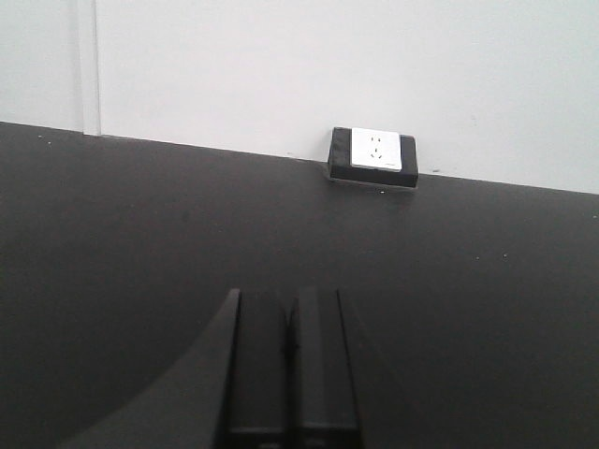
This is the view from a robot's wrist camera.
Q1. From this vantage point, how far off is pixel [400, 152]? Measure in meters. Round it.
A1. 0.80 m

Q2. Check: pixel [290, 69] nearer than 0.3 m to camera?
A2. No

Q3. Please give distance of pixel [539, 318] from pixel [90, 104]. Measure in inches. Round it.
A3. 30 in

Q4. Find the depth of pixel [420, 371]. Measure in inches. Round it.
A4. 15 in

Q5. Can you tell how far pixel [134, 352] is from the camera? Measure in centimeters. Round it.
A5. 35 cm

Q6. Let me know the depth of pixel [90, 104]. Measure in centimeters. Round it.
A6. 82 cm

